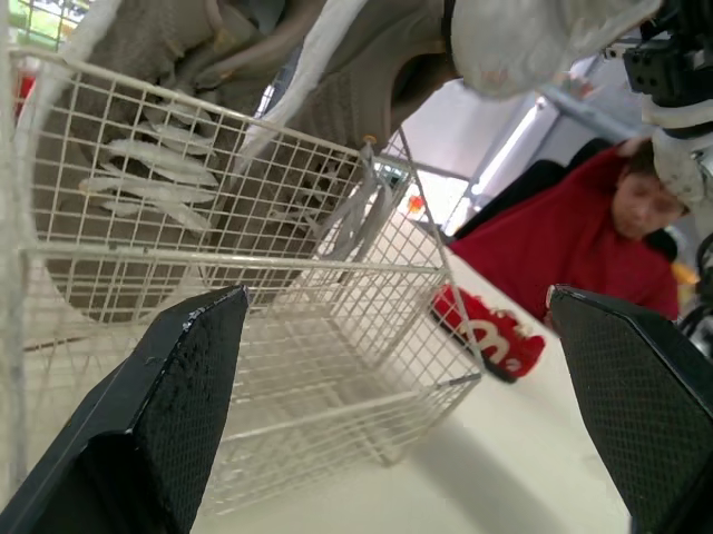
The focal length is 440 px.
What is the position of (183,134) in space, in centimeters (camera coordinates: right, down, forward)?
(-8.0, -6.1, 20.0)

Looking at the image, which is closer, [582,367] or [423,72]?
[582,367]

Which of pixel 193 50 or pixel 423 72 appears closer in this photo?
pixel 193 50

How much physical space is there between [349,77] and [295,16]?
1.86 inches

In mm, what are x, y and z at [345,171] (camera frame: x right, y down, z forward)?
(-8, -58, 269)

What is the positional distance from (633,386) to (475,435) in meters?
0.338

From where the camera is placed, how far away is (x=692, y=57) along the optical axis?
244mm

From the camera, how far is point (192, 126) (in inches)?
7.76

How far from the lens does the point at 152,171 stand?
0.204m

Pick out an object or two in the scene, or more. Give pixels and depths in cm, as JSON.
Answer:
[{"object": "basket", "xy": [333, 334], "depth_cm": 39.9}]

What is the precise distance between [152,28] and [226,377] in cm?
14.3

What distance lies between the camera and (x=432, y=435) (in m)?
0.354

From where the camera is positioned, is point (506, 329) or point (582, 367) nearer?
point (582, 367)

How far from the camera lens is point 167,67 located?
7.02 inches

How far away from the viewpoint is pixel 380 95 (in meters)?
0.237

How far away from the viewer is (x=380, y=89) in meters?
0.235

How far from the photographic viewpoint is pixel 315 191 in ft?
0.859

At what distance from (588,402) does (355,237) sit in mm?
217
